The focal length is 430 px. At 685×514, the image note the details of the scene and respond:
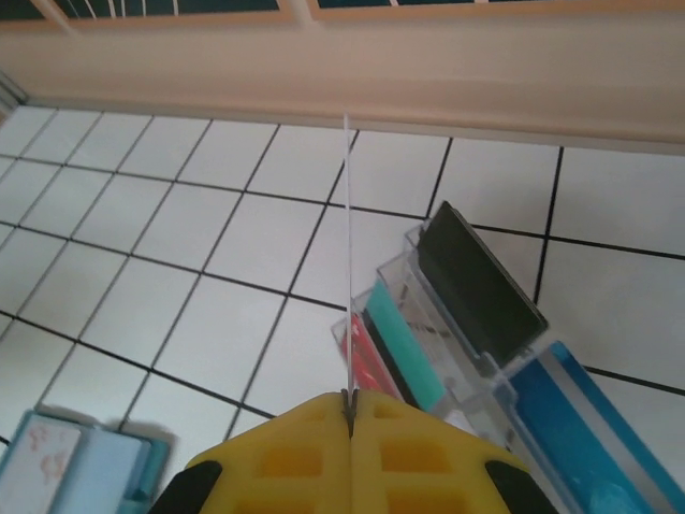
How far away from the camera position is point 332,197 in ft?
1.376

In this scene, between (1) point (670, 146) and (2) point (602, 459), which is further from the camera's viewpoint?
(1) point (670, 146)

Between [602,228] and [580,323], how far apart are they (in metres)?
0.083

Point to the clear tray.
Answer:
(467, 399)

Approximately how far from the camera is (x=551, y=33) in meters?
0.331

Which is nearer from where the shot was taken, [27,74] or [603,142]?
[603,142]

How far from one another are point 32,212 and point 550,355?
0.605 metres

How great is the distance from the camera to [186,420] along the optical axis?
344 millimetres

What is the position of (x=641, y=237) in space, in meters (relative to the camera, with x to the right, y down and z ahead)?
(0.229, -0.015, 0.322)

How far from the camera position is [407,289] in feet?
0.886

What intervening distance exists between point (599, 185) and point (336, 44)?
271 mm

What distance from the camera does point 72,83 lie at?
62.7 centimetres

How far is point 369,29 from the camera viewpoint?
15.12 inches

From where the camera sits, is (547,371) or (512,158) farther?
(512,158)

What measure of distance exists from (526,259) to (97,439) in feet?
1.244

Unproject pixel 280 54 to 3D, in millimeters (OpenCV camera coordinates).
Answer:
(-65, -212, 445)

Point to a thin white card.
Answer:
(349,247)

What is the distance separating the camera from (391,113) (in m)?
0.450

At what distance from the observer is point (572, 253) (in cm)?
33.0
